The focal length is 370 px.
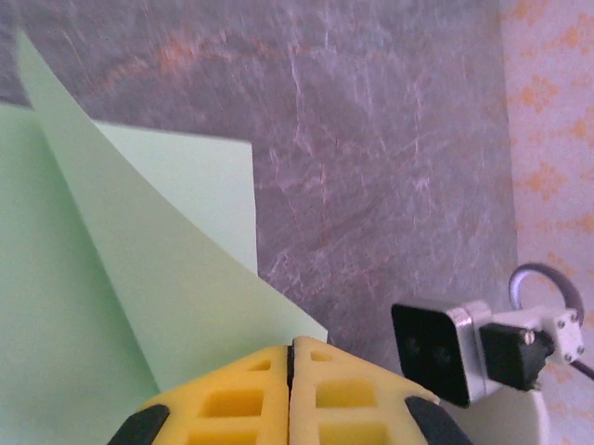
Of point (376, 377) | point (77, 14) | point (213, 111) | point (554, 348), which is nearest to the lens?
point (376, 377)

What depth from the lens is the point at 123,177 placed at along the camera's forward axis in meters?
0.075

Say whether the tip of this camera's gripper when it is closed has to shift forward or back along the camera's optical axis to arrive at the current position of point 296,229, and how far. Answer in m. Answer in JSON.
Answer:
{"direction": "forward", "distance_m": 0.068}

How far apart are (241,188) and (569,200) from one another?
0.594 m

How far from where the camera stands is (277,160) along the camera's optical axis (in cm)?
15.5

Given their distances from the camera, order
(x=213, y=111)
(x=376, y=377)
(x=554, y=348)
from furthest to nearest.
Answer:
1. (x=554, y=348)
2. (x=213, y=111)
3. (x=376, y=377)

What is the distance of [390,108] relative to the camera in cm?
24.0

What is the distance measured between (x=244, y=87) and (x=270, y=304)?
9.2 centimetres

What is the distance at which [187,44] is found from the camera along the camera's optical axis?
0.125 metres

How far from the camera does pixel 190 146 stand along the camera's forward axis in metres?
0.123

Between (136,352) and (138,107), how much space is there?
0.073 meters

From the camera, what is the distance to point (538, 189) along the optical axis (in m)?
0.568

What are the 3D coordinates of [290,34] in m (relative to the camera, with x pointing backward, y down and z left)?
(-0.167, -0.087, 0.001)

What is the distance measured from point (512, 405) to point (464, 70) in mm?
336

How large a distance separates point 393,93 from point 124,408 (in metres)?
0.230

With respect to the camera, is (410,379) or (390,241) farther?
(390,241)

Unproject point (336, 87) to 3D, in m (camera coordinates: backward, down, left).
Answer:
(-0.193, -0.072, -0.023)

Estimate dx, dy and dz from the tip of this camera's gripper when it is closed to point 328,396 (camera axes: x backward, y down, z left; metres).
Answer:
(0.023, -0.001, -0.006)

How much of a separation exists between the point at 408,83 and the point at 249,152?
0.577 ft

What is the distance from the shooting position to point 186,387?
69 millimetres

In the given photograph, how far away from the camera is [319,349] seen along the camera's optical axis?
0.084m

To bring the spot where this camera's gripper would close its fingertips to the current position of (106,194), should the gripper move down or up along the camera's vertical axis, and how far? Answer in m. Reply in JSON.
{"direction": "up", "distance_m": 0.041}

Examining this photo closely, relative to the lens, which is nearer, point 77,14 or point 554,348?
point 77,14

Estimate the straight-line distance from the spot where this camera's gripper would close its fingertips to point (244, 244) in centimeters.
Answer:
5.5

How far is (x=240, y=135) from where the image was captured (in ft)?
0.460

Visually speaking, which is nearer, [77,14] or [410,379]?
[77,14]

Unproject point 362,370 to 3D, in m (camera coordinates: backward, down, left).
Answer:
(-0.073, 0.030, -0.014)
